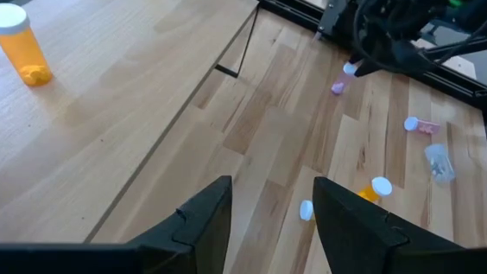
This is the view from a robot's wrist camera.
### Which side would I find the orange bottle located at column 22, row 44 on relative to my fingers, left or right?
left

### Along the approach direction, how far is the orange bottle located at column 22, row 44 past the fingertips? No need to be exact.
12 centimeters

